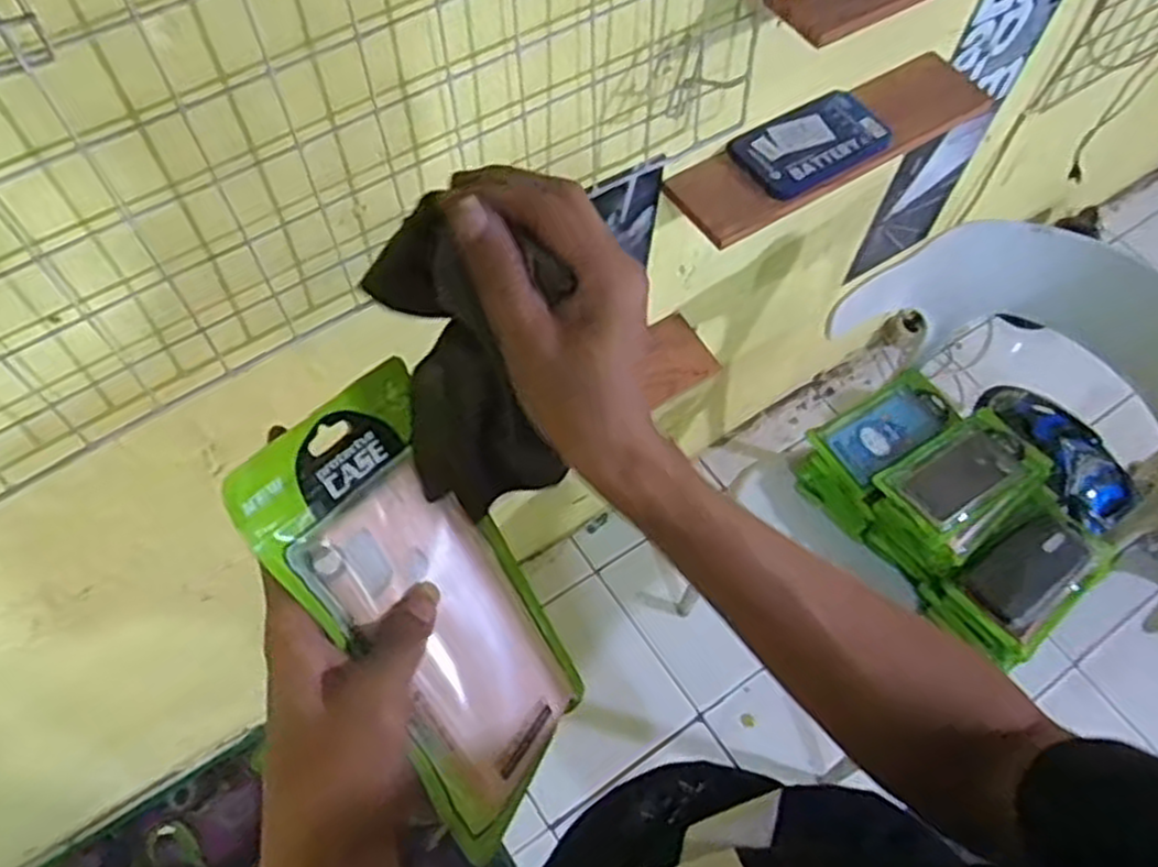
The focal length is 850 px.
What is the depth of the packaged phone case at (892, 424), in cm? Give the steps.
Endpoints: (831, 466), (932, 384)
Physical size: about 17.4 cm
Size in pixels = sqrt((932 - 831)^2 + (466 - 384)^2) = 130 px
Depth = focal length * physical size / size in pixels = 850 * 17.4 / 130 = 113.8 cm
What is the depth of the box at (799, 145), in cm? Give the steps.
Endpoints: (749, 176), (873, 114)
Physical size: about 14.8 cm
Size in pixels = sqrt((873 - 749)^2 + (176 - 114)^2) = 139 px
Depth = focal length * physical size / size in pixels = 850 * 14.8 / 139 = 90.5 cm
